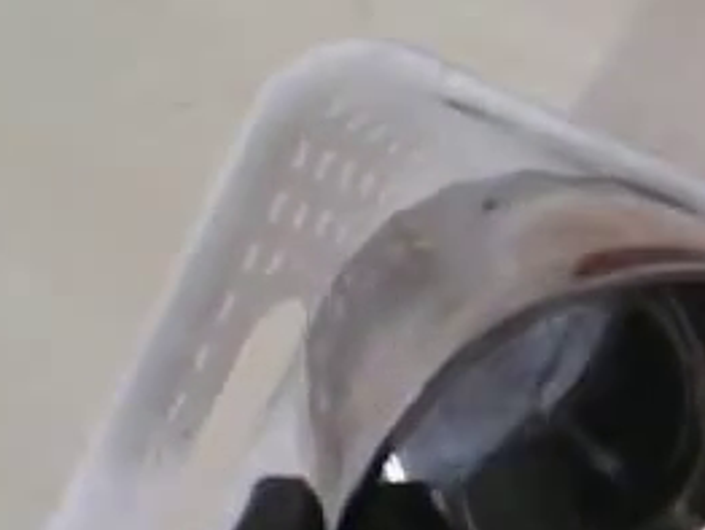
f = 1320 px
(1) Where along the depth axis is the spot at (337, 6), counting from the camera, in inches?
Solution: 11.9
(2) Where along the depth axis is the spot at (117, 28), counting from the camera, in inches?
Solution: 12.9
(3) Where along the depth axis is the spot at (30, 203), counting from the camera, in inches?
Solution: 13.2
(4) Where along the depth axis is the spot at (679, 73), counting from the camera, in inches?
Solution: 10.5
(5) Where along the depth axis is the spot at (657, 30), counting from the camera, in inches?
Solution: 10.6
(6) Where along the depth axis is the spot at (114, 178), counting from the camera, in inches?
Solution: 12.8
(7) Less than 30 inches from the camera: is that where the spot at (310, 189) is?
Solution: Yes.
